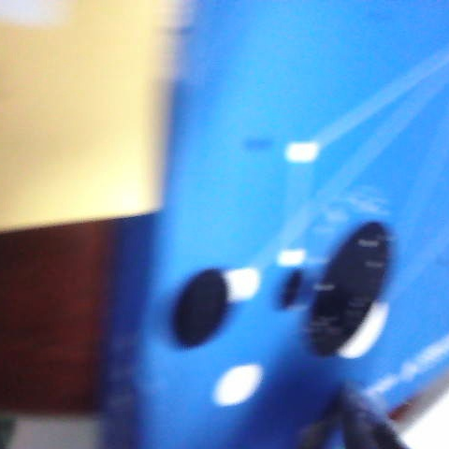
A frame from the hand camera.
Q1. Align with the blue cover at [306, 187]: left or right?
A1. right

